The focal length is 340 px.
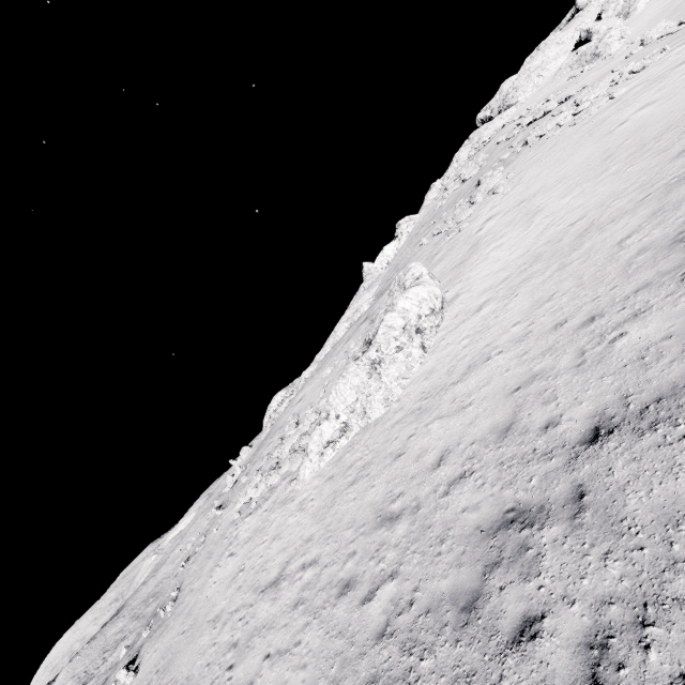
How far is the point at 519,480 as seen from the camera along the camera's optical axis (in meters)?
7.27

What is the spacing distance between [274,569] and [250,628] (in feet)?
6.05

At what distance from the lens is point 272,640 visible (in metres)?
9.72

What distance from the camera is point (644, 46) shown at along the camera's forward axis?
30547mm

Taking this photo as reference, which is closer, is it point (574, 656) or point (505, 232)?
point (574, 656)

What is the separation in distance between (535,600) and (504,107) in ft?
277

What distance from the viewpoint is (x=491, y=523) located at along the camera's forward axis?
698 centimetres

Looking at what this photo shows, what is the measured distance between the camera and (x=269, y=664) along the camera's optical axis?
357 inches

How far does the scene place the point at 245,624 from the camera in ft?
37.6

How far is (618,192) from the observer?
1419cm

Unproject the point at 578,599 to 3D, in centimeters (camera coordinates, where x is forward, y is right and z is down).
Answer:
(478, 329, 359)

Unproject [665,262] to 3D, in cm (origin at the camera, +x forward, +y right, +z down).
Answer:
(902, 849, -210)

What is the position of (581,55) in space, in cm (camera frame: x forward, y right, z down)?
(5166, 3608, -4334)

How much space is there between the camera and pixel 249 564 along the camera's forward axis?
1455cm

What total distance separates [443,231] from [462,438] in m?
22.0

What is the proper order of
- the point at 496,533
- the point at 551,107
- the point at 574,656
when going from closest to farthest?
the point at 574,656
the point at 496,533
the point at 551,107

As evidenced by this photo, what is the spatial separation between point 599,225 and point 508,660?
14633mm

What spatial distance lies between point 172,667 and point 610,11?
97541mm

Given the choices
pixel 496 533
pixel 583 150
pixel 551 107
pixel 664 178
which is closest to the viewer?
pixel 496 533

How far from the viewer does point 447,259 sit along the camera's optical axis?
2305 centimetres

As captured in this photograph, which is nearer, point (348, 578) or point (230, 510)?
point (348, 578)

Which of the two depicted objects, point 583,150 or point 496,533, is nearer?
point 496,533

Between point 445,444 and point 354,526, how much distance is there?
385 cm
